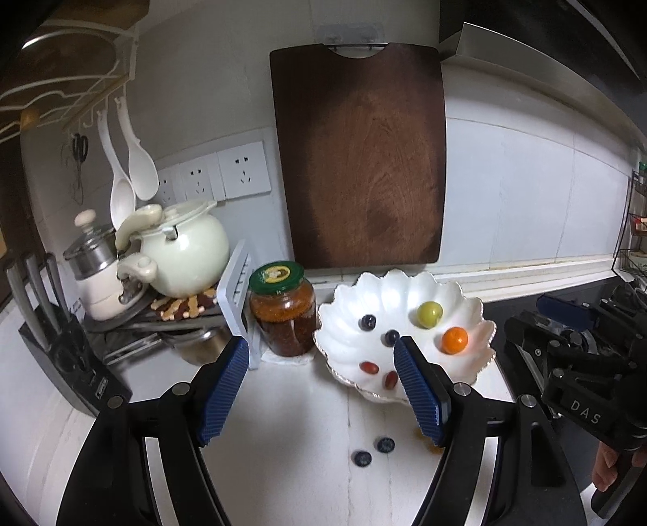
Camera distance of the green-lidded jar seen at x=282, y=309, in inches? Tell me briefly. Estimated at 13.6 inches.
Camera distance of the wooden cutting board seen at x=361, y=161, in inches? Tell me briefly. Estimated at 14.3 inches.
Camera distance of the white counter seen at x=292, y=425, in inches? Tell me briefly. Estimated at 11.4 inches.
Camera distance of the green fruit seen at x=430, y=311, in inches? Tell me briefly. Estimated at 15.5 inches.
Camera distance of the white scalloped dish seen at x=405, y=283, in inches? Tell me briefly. Estimated at 18.5 inches.
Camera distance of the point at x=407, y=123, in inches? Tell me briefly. Estimated at 12.8 inches.
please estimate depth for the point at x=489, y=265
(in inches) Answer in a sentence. It's about 18.8 inches away.
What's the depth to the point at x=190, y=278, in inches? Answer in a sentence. It's about 13.0 inches away.
